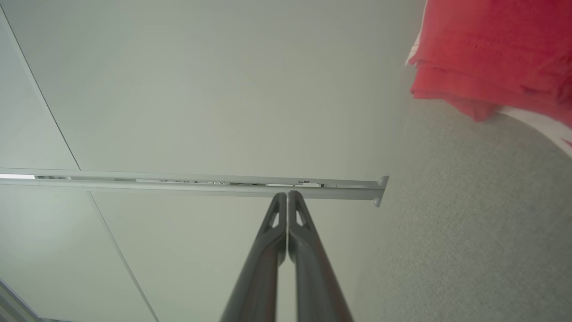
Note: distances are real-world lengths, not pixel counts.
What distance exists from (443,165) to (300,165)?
47.6 cm

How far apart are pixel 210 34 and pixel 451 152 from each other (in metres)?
0.561

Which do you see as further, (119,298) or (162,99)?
(119,298)

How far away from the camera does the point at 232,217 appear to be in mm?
771

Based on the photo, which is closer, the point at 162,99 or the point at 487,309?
the point at 487,309

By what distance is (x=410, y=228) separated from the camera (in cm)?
30.7

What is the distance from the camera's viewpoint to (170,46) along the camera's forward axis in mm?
537

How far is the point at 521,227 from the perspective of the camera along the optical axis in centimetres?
14.1

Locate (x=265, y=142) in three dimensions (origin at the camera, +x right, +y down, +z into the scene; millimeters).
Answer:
(-61, -105, 656)

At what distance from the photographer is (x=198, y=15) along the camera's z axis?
19.87 inches

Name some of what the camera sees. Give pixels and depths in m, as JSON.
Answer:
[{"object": "garment", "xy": [496, 53], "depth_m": 0.131}]

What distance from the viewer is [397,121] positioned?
0.607m

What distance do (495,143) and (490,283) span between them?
0.110m

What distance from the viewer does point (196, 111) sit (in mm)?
615

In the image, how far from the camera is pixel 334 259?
875 mm

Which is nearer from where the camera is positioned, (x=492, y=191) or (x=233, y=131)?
(x=492, y=191)

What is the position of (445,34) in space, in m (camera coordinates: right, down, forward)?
(0.125, -0.112, 0.166)

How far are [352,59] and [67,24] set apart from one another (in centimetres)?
71.4
